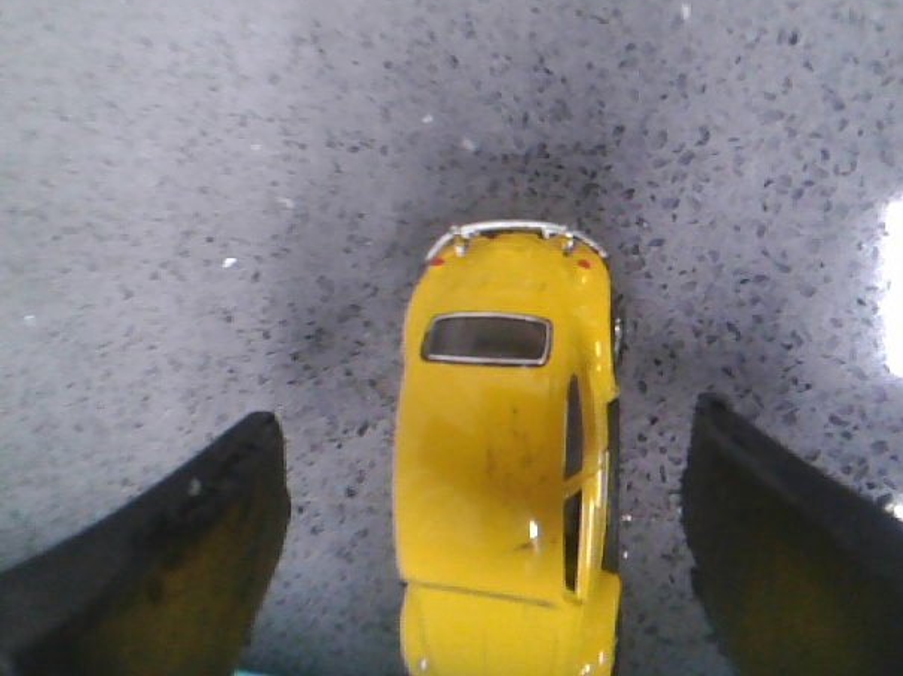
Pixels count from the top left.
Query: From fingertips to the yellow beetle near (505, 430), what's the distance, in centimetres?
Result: 1.5
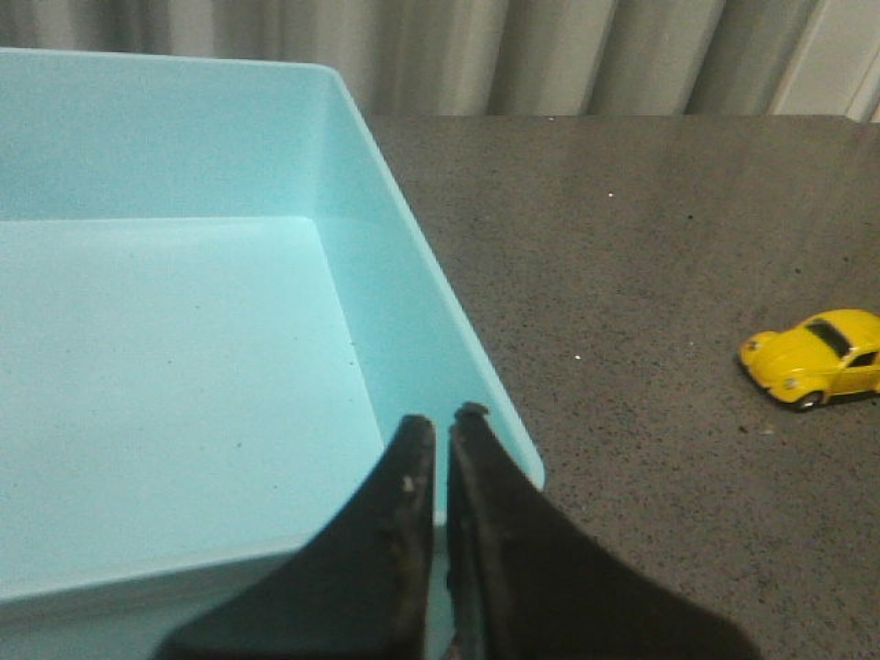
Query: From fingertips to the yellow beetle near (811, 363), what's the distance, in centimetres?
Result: 32.3
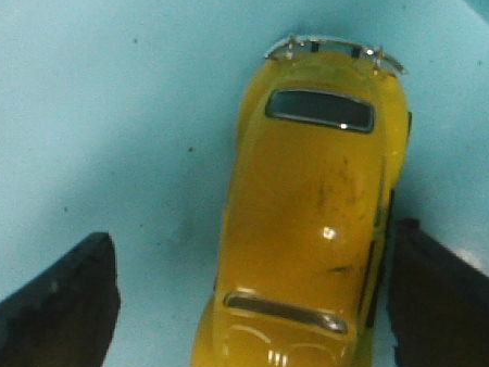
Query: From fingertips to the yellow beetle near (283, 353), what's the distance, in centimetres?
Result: 1.6
